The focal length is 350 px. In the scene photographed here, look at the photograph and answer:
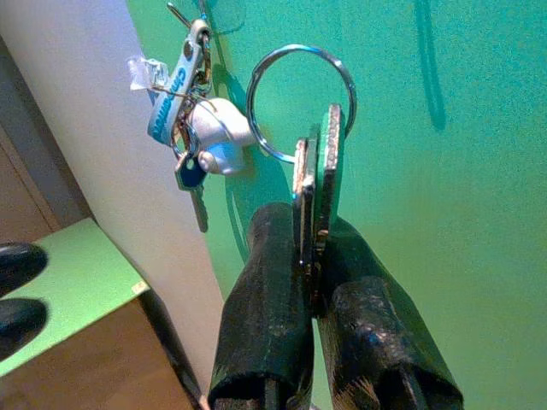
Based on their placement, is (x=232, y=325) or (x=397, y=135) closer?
(x=232, y=325)

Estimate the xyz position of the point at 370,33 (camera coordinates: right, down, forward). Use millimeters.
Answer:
(32, -55, 112)

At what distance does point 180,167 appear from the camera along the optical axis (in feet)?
0.581

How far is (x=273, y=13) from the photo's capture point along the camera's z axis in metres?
0.136

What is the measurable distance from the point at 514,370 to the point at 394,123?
0.098 m

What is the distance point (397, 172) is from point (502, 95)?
0.137ft

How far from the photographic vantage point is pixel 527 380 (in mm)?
121

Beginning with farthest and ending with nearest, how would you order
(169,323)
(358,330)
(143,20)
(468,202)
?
(169,323)
(143,20)
(468,202)
(358,330)

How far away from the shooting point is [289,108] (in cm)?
15.3

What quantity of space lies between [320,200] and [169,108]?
5.26 inches

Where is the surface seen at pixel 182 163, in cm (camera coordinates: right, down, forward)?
(-4.6, -1.9, 17.7)

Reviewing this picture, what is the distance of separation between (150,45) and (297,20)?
13.3 cm

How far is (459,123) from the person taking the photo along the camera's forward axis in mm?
104

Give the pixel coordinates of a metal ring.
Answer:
(301, 102)

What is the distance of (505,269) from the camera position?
0.365ft

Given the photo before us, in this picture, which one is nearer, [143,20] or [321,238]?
[321,238]

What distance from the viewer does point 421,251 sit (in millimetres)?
133

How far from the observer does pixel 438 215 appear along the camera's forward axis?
121 millimetres
